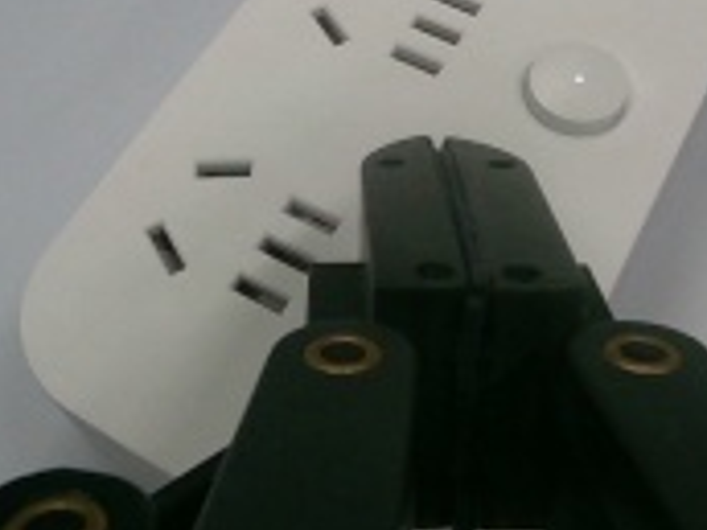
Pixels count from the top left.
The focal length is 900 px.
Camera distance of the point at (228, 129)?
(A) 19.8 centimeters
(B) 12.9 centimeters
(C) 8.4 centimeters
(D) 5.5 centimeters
(B) 12.9 centimeters

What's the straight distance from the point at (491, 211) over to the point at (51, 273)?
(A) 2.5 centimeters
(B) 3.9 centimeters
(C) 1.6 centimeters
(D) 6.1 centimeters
(D) 6.1 centimeters

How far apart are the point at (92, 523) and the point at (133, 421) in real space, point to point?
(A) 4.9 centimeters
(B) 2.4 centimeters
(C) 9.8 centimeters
(A) 4.9 centimeters

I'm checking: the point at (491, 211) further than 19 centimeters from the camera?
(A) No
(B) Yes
(A) No

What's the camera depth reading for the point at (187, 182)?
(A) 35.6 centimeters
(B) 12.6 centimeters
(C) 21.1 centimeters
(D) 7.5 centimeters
(B) 12.6 centimeters

